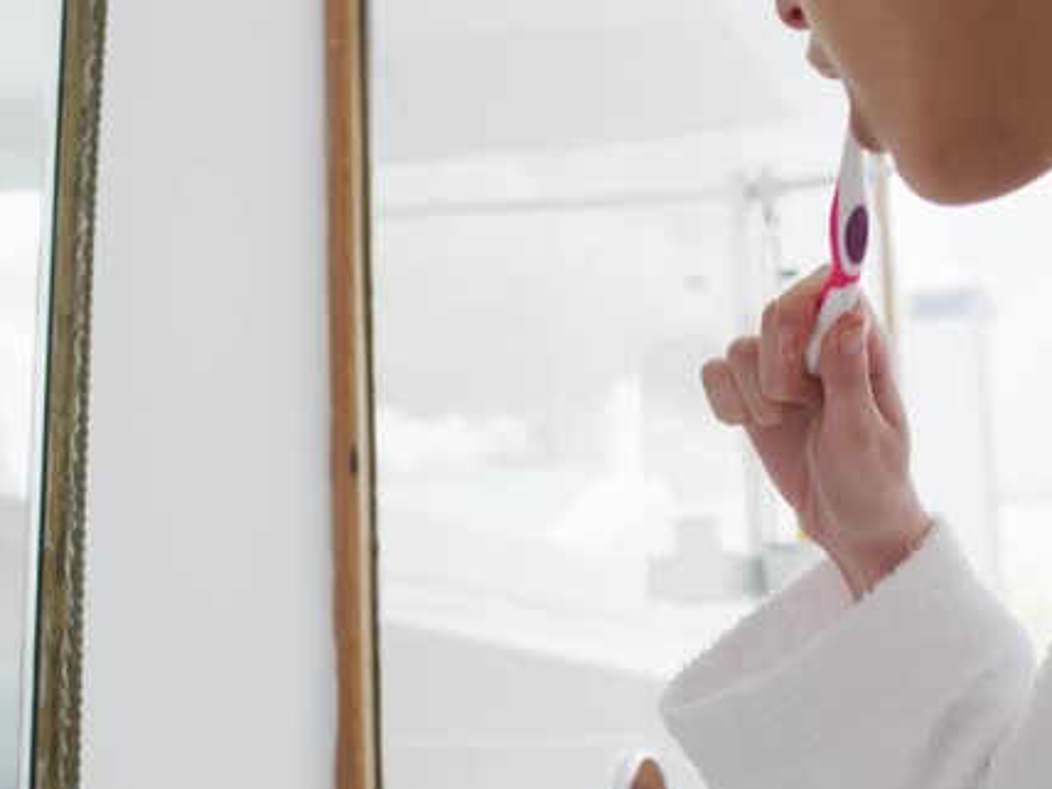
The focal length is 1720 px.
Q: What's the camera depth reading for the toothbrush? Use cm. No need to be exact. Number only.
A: 77
